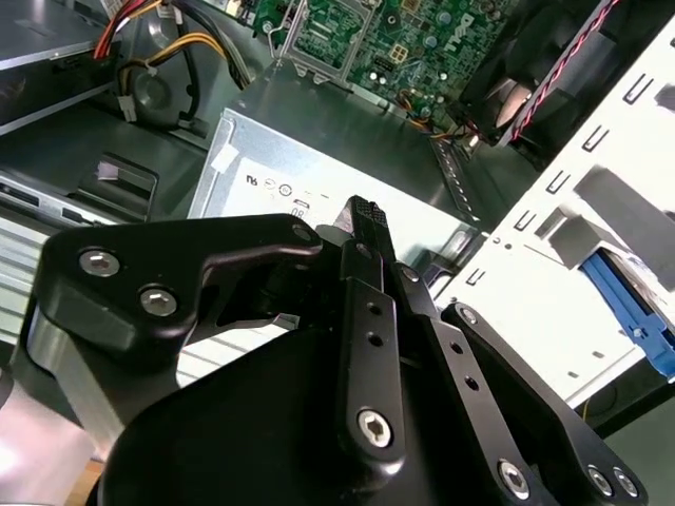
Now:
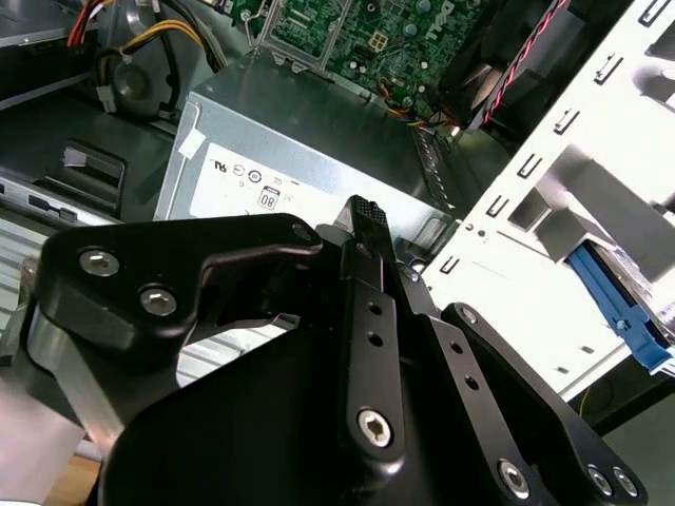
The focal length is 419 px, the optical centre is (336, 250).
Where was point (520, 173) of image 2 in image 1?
[548, 189]
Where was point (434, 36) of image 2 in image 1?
[452, 48]
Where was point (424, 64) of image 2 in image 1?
[443, 76]
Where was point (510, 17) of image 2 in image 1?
[537, 34]
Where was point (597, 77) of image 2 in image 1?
[627, 97]
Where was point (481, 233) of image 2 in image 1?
[508, 246]
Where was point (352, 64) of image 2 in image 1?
[372, 75]
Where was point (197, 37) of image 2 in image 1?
[220, 49]
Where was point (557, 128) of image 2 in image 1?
[586, 145]
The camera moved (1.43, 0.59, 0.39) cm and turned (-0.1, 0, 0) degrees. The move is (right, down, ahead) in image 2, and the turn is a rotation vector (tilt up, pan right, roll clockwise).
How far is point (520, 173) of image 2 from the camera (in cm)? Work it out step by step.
Same point in image 1: (548, 189)
Lens distortion: small
Corrected for the turn = (548, 189) rotated by (0.1, 0, 0) degrees = (548, 188)
Disparity in x = 548 - 520 = 28 px
Pixels from centre = 548 - 336 = 212 px
Depth = (focal length × move right - pixels from centre × move ahead) / disparity = (419 × 1.43 - 212 × 0.39) / 28 = (599.17 - 82.68) / 28 = 516.49 / 28 = 18.4 cm
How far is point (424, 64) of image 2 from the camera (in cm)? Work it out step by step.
Same point in image 1: (443, 76)
Lens distortion: small
Corrected for the turn = (443, 76) rotated by (0.1, 0, 0) degrees = (443, 75)
Disparity in x = 443 - 424 = 19 px
Pixels from centre = 443 - 336 = 107 px
Depth = (focal length × move right - pixels from centre × move ahead) / disparity = (419 × 1.43 - 107 × 0.39) / 19 = (599.17 - 41.73) / 19 = 557.44 / 19 = 29.3 cm
